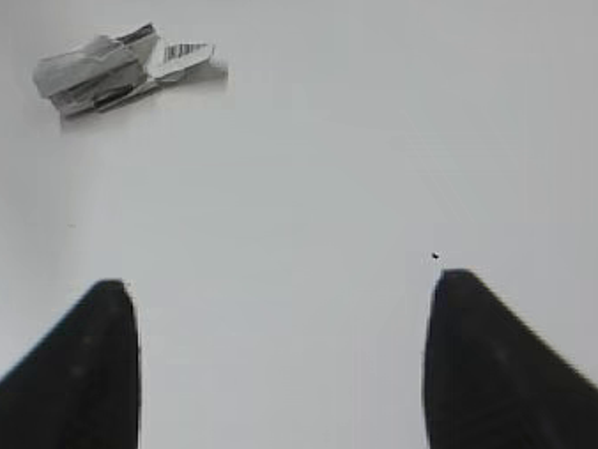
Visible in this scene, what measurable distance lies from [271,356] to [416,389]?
0.061m

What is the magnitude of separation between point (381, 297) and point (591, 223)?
10.6 centimetres

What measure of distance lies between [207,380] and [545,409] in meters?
0.284

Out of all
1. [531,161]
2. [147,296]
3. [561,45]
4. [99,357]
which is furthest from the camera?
[561,45]

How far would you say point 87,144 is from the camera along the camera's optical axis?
428 mm

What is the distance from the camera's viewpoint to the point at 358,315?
0.376 meters

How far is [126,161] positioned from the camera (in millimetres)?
422

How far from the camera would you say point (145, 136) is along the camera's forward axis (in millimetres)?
431

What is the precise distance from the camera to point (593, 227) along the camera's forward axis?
1.315 feet

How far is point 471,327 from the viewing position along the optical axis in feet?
0.335

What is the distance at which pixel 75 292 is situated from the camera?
382mm

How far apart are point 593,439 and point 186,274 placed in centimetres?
31.5

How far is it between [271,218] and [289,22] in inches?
5.21

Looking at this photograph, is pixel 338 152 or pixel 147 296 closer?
pixel 147 296

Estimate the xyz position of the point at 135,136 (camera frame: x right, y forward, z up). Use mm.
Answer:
(-82, 431, 44)

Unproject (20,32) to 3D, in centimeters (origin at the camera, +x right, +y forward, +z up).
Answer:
(-15.3, 47.1, 10.6)

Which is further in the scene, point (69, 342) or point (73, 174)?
point (73, 174)

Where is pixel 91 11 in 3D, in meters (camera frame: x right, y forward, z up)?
(-0.117, 0.481, 0.120)

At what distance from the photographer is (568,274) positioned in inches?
15.23

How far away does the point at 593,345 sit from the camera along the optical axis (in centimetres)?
36.9

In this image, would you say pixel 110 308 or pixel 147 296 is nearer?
pixel 110 308

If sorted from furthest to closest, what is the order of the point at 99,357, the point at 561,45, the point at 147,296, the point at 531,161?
1. the point at 561,45
2. the point at 531,161
3. the point at 147,296
4. the point at 99,357

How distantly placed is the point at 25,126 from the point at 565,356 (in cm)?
27.7
